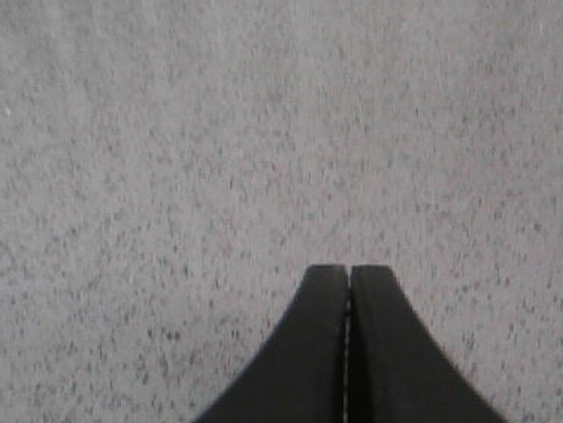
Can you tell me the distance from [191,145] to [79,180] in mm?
61

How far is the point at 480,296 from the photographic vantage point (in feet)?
1.10

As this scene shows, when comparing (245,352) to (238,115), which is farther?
(238,115)

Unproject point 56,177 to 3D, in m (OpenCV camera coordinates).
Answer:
(-0.120, -0.019, 0.407)

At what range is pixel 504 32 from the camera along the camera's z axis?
477mm

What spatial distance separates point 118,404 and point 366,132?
7.71 inches

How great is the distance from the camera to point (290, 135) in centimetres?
41.9

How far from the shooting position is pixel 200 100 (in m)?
0.45

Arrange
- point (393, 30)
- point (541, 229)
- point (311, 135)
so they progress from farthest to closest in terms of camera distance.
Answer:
1. point (393, 30)
2. point (311, 135)
3. point (541, 229)

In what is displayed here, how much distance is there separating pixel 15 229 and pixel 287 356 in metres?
0.33

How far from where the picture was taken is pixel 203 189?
394 mm

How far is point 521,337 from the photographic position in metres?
0.32

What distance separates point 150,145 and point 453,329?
7.80 inches

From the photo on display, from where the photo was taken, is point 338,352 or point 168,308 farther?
point 168,308

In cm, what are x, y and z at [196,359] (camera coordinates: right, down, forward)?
(-3.6, 6.2, 32.7)

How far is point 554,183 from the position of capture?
1.251 feet

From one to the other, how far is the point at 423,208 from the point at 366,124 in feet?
0.23

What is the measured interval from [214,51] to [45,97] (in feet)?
0.35

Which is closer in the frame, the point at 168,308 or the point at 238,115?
the point at 168,308

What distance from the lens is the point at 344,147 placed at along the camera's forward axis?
410 millimetres

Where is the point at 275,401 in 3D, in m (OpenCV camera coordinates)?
(0.000, 0.019, 0.078)

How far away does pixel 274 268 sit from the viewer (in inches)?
14.03

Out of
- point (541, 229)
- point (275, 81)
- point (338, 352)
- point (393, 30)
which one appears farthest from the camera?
point (393, 30)
